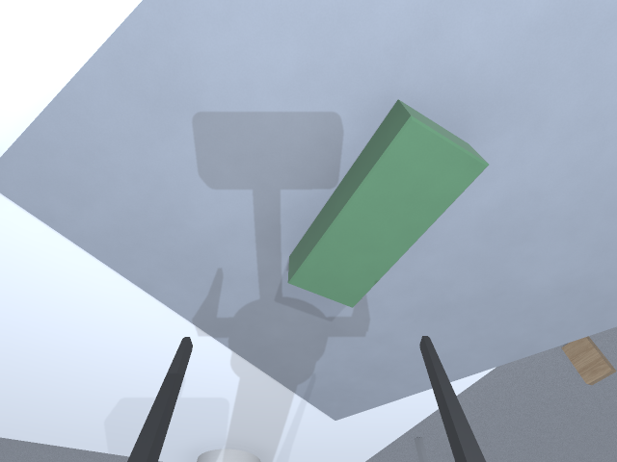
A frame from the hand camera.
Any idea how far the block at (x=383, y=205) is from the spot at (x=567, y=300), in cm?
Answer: 20.9 cm
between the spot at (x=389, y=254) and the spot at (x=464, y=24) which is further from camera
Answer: the spot at (x=389, y=254)
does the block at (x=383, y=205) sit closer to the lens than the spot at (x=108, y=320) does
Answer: Yes.
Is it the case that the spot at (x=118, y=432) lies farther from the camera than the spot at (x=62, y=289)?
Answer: Yes.
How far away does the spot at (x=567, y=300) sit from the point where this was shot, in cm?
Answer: 27.9 cm or so.
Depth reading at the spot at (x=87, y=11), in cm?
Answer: I'd estimate 15.9 cm.
